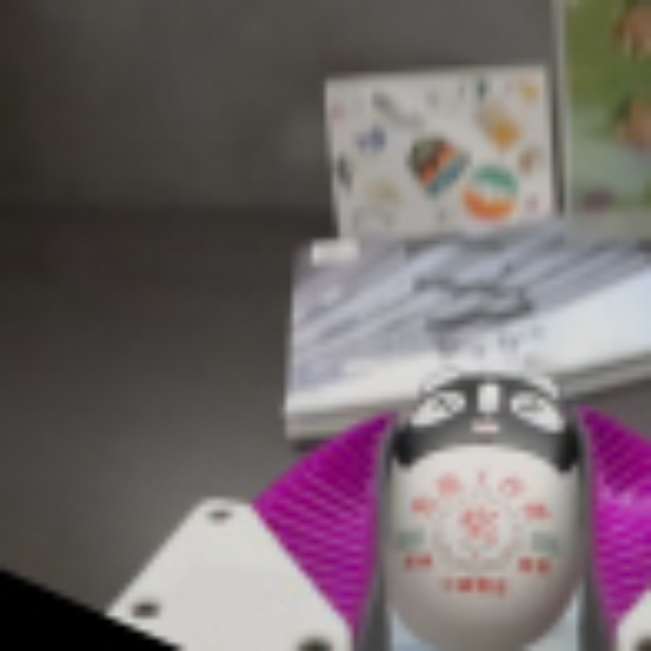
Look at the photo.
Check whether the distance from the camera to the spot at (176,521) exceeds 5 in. Yes
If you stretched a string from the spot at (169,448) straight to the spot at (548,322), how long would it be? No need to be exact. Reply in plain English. Looks like 11 in.
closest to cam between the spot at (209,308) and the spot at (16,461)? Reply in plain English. The spot at (16,461) is nearer the lens.
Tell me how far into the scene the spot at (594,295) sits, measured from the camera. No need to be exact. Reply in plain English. About 16 in.
